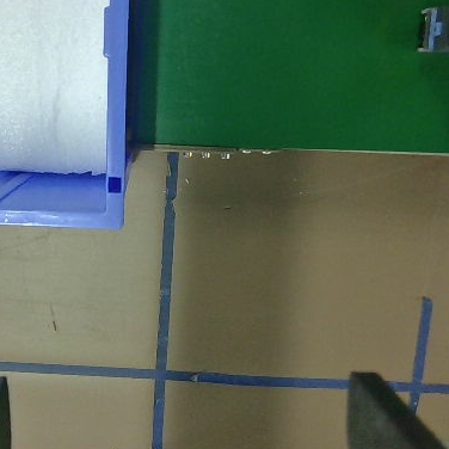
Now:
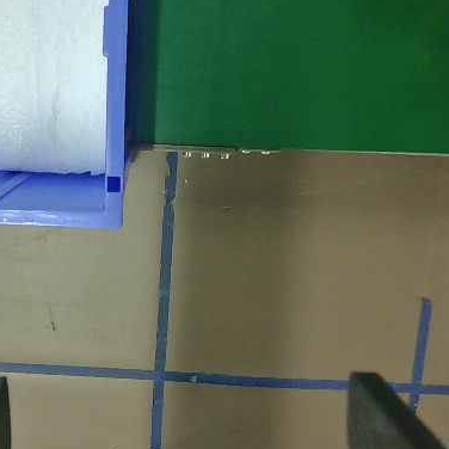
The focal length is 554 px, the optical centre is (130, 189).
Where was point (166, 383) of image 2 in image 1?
[167, 382]
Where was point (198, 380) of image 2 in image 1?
[199, 379]
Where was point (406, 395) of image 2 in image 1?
[407, 394]
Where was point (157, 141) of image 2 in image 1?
[157, 141]
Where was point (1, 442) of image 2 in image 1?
on the gripper
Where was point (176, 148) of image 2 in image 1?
[176, 148]
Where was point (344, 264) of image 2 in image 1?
[344, 263]
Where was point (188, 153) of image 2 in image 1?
[188, 153]
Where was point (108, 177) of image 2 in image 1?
[109, 177]
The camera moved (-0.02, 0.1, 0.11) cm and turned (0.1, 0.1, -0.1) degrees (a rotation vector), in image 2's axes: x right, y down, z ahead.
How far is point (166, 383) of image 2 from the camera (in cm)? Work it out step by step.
Same point in image 1: (167, 382)
Lens distortion: small
With the camera's turn undone = (167, 382) rotated by (-0.1, -0.1, 0.1) degrees = (166, 383)
Shift in x = 166 - 166 = 0 px, too small to triangulate
Estimated depth ≈ 52.9 cm
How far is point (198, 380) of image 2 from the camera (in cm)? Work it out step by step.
Same point in image 1: (199, 379)
Lens distortion: small
With the camera's turn undone = (199, 379) rotated by (-0.1, -0.1, 0.1) degrees = (198, 380)
Shift in x = 198 - 198 = 0 px, too small to triangulate
Estimated depth ≈ 52.7 cm
